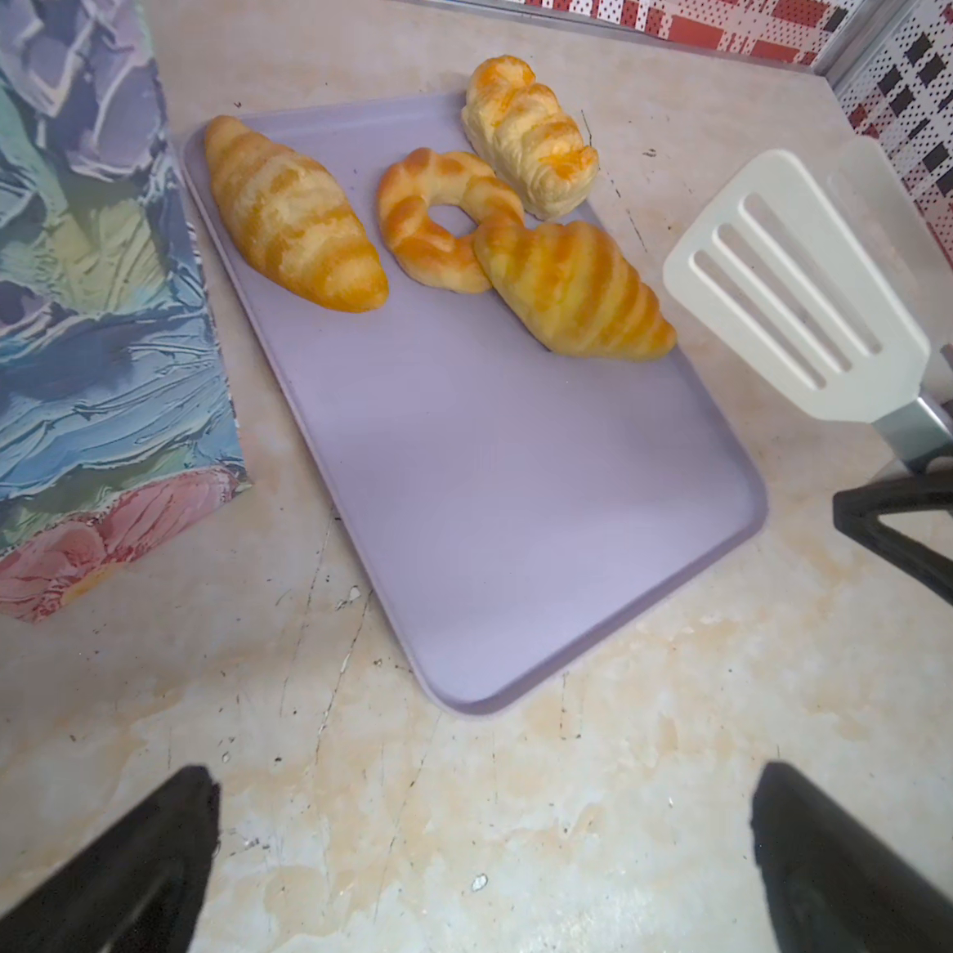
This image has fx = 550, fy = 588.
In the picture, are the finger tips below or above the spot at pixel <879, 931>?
above
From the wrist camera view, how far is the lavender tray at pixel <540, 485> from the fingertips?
25.3cm
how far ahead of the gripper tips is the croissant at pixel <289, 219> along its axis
27.5cm
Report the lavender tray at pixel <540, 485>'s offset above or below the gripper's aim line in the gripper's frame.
6.5cm down
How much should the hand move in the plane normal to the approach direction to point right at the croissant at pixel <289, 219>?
10.4cm to the left / 7.4cm up
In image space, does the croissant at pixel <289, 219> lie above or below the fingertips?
above
